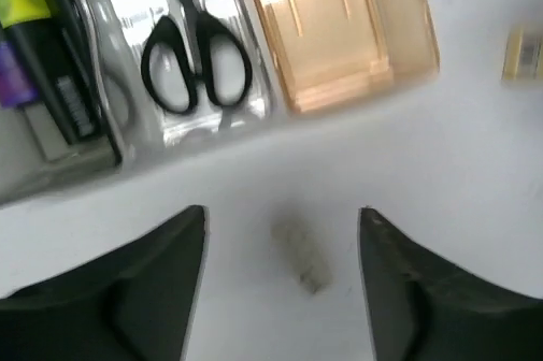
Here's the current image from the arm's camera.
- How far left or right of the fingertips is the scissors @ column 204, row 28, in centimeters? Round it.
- left 5 cm
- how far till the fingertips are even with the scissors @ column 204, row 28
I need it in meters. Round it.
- 0.13 m
